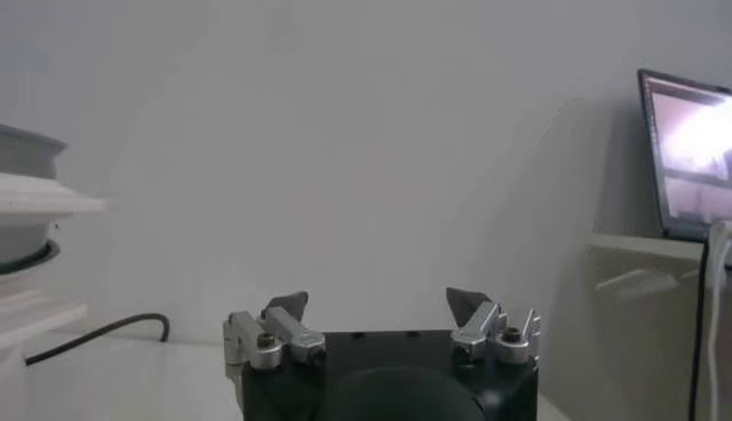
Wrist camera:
Would you say the spot at pixel (427, 93) lies more than 0.2 metres from where the camera is?
a. Yes
b. No
a
how far is the spot at pixel (423, 284) from the spot at pixel (111, 49) in real life
a. 1.008 metres
b. 0.508 metres
b
Between the spot at pixel (263, 134) and the spot at pixel (214, 371), how far is it?
a. 0.296 metres
b. 0.522 metres
c. 0.919 metres
a
If I'm looking through this camera, how far away is the spot at pixel (214, 371)?
a. 0.926 metres
b. 0.427 metres
c. 2.007 metres
d. 0.197 metres
b
